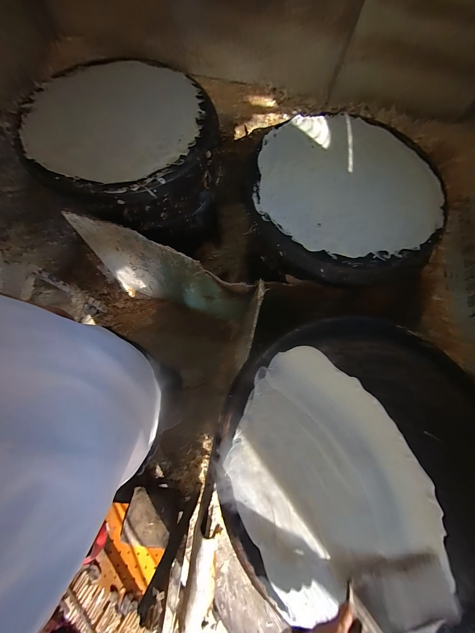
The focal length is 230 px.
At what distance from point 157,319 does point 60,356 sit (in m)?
1.124

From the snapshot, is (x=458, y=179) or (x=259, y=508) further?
(x=458, y=179)

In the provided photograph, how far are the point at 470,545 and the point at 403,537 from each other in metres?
0.133

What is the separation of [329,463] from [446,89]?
1229mm

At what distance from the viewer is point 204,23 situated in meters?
0.810

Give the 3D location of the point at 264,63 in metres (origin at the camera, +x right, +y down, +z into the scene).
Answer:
(0.106, -1.012, 0.915)

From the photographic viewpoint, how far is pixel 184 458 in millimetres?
1110

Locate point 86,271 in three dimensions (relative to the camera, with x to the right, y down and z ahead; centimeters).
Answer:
(-79.7, -23.6, 120.5)

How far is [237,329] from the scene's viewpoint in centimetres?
127.0

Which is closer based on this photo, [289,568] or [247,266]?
[289,568]

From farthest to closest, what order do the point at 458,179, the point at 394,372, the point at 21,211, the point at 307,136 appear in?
1. the point at 21,211
2. the point at 458,179
3. the point at 307,136
4. the point at 394,372

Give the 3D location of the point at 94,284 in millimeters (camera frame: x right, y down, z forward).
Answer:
(-771, -171, 1229)

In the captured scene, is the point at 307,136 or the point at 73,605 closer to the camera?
the point at 73,605

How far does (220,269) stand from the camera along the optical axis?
1.137 metres

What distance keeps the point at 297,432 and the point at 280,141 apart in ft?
2.711

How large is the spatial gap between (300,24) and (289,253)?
34.09 inches

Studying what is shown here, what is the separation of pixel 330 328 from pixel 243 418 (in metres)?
0.296

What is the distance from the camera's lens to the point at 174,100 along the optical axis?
757 mm

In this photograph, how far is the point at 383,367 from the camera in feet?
1.737

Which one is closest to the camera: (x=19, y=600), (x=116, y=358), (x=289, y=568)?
(x=19, y=600)

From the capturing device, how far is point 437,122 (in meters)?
0.821

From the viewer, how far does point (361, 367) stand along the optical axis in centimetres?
53.0

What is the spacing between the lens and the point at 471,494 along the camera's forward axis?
467mm
